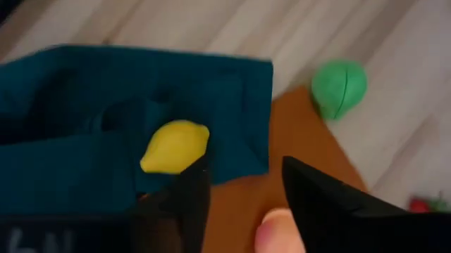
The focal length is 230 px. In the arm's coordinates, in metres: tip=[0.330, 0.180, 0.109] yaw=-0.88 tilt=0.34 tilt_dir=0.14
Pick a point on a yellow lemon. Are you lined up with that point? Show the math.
Yellow lemon: pixel (177, 144)
Spot straight below the gripper: (218, 142)
Error right in the picture ≈ -0.036 m
Error up in the picture ≈ 0.002 m
Picture right, in the arm's axes = (cos(yaw), sin(yaw)) = (cos(-0.88), sin(-0.88)) = (0.637, -0.771)
Picture up, in the arm's axes = (-sin(yaw), cos(yaw)) = (0.771, 0.637)
Move = error right * picture right + error up * picture up = -0.036 * (0.637, -0.771) + 0.002 * (0.771, 0.637) = (-0.021, 0.029) m
Goal = tip + move = (0.330, 0.180) + (-0.021, 0.029) = (0.309, 0.209) m
Length of the move = sqrt((-0.021)^2 + 0.029^2) = 0.036 m
Lined up (within 0.02 m)? 0.036 >= 0.02, so no
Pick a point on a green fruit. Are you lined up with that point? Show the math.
Green fruit: pixel (339, 83)
Spot straight below the gripper: (218, 142)
Error right in the picture ≈ 0.104 m
Error up in the picture ≈ 0.053 m
Picture right, in the arm's axes = (cos(yaw), sin(yaw)) = (cos(-0.88), sin(-0.88)) = (0.637, -0.771)
Picture up, in the arm's axes = (-sin(yaw), cos(yaw)) = (0.771, 0.637)
Move = error right * picture right + error up * picture up = 0.104 * (0.637, -0.771) + 0.053 * (0.771, 0.637) = (0.107, -0.046) m
Goal = tip + move = (0.330, 0.180) + (0.107, -0.046) = (0.437, 0.134) m
Length of the move = sqrt(0.107^2 + (-0.046)^2) = 0.116 m
Lined up (within 0.02 m)? 0.116 >= 0.02, so no
